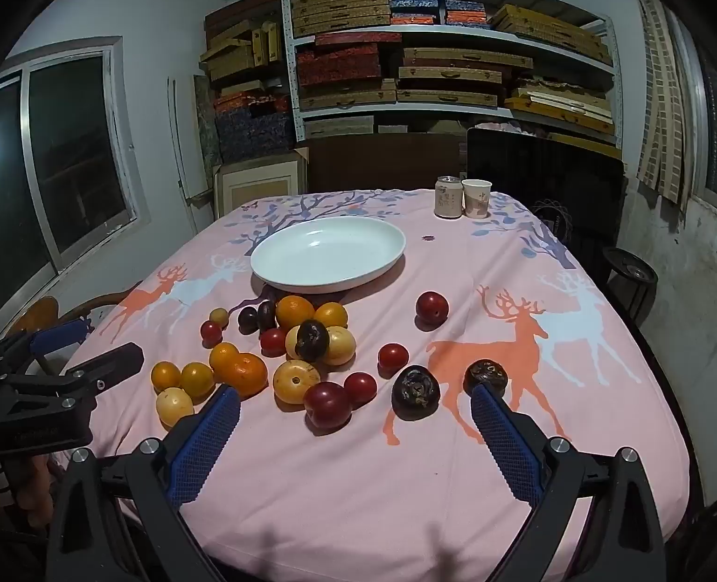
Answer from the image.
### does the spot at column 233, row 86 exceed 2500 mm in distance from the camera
no

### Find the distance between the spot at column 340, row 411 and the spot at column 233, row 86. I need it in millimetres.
2039 mm

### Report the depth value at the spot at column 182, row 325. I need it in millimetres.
362 mm

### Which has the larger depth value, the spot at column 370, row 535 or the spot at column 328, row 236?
the spot at column 328, row 236

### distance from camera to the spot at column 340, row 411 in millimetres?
218 mm

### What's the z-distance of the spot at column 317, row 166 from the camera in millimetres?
1499 mm

